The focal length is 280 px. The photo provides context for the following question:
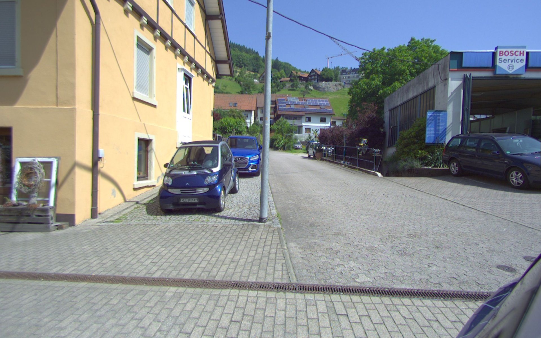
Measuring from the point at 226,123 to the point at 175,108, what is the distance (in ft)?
70.3

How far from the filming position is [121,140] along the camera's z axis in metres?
7.13

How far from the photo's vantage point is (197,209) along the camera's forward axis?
662 cm

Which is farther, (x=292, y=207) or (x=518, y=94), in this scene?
(x=518, y=94)

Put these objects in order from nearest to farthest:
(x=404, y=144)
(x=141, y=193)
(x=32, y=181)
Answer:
(x=32, y=181), (x=141, y=193), (x=404, y=144)

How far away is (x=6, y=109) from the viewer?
229 inches

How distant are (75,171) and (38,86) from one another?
6.22 feet

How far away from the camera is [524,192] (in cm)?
730

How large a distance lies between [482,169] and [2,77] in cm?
1313

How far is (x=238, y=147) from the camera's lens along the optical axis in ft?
36.7

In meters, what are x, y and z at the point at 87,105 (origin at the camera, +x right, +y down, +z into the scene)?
(-3.85, -1.24, 5.99)

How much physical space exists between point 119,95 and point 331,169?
9.38 meters

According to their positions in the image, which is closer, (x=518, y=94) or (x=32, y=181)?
(x=32, y=181)

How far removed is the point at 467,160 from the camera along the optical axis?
9824 millimetres

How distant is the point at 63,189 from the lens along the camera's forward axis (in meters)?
5.72

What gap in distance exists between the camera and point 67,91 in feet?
18.7

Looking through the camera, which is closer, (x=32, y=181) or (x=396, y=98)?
(x=32, y=181)

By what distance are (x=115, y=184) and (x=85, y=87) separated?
228 cm

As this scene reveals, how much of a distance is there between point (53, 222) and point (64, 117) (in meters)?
2.03

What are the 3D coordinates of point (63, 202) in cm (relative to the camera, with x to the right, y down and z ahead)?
(-414, 72, 570)

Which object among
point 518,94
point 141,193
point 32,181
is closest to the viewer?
point 32,181

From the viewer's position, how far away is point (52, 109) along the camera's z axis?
18.7 ft

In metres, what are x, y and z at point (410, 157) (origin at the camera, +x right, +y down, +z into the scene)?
(6.99, -0.41, 13.57)
